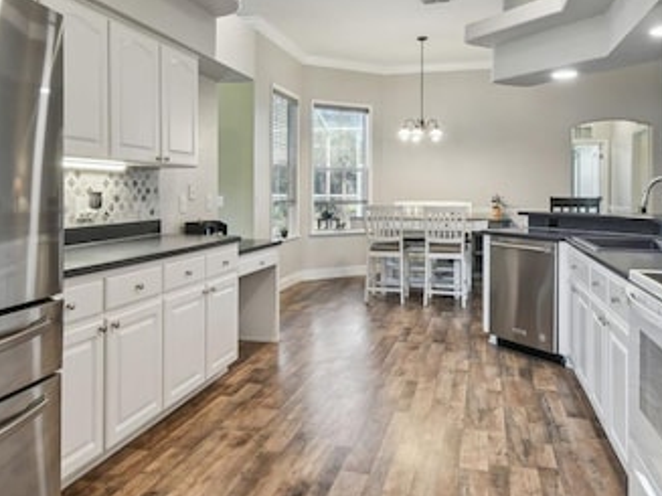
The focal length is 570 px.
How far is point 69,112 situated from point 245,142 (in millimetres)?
3419

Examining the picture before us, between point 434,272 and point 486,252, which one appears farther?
point 434,272

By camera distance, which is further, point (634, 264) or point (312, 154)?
point (312, 154)

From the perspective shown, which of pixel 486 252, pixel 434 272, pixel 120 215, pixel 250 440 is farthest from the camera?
pixel 434 272

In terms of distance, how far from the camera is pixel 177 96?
341 centimetres

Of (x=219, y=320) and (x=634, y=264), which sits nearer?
(x=634, y=264)

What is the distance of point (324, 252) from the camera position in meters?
7.50

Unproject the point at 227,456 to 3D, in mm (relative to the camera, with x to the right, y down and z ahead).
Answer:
(-464, 924, 2698)

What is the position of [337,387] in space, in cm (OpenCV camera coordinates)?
(4, 83, 359)

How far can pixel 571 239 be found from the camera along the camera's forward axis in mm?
3579

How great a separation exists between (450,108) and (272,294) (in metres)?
4.28

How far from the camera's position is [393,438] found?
289 centimetres

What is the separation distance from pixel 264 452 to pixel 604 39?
3.36 metres

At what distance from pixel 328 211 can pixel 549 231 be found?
377cm

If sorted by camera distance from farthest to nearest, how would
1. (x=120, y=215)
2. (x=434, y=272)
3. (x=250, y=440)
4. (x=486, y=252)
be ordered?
(x=434, y=272) → (x=486, y=252) → (x=120, y=215) → (x=250, y=440)

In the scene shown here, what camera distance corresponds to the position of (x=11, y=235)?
1613 millimetres

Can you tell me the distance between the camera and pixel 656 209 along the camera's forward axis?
5.77 m

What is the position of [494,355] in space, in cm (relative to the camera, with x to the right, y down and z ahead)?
(119, 76, 425)

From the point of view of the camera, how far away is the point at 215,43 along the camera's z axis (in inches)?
151

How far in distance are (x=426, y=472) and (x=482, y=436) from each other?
0.49 metres

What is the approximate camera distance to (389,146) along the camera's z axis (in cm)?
777

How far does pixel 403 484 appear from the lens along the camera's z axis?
2450 mm

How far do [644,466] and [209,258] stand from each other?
2304 mm
